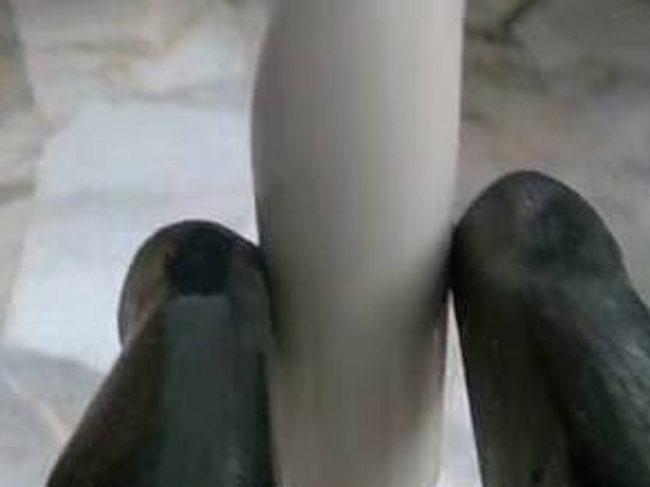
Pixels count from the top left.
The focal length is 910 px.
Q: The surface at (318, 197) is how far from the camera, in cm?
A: roughly 8.9 centimeters
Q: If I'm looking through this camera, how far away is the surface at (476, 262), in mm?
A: roughly 86 millimeters
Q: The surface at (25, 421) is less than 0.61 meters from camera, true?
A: nope
